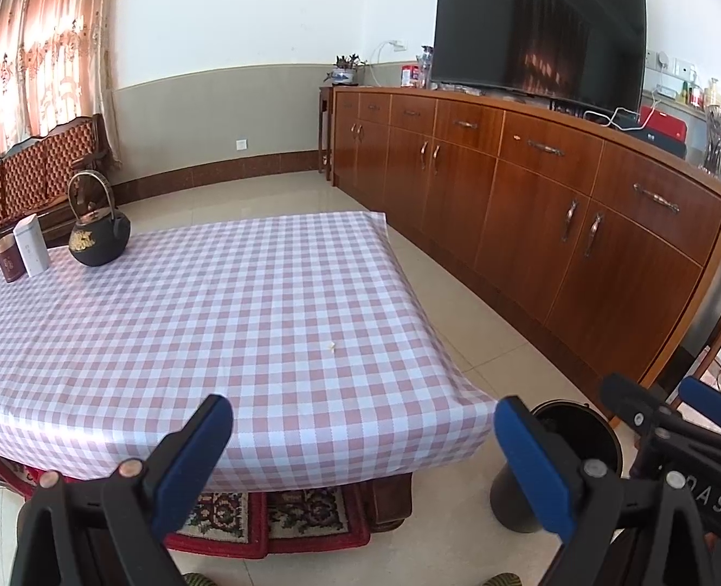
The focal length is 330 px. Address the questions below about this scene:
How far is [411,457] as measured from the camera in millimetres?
326

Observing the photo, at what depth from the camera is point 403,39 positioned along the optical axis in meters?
1.83

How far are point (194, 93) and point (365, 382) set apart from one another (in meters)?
2.72

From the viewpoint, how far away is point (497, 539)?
0.52 m

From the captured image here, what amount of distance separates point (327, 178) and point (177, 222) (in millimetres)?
1271

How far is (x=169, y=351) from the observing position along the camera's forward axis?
0.35 metres

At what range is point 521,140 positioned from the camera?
2.922 feet

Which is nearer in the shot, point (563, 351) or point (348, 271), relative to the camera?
point (348, 271)

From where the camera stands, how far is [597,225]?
0.72 m

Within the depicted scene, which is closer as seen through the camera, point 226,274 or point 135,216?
point 226,274

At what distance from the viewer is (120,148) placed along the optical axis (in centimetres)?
197.9

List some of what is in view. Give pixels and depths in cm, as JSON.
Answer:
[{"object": "low worktop", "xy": [98, 348], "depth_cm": 33.9}]

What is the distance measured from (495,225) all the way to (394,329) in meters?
0.88

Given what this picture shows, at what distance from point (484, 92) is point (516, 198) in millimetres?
697

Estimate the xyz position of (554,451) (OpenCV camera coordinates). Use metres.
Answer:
(0.057, 0.045, 0.076)

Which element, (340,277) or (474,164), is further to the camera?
(474,164)

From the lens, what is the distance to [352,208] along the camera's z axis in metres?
2.04

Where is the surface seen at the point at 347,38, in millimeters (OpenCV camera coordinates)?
(-107, -2220, 2262)
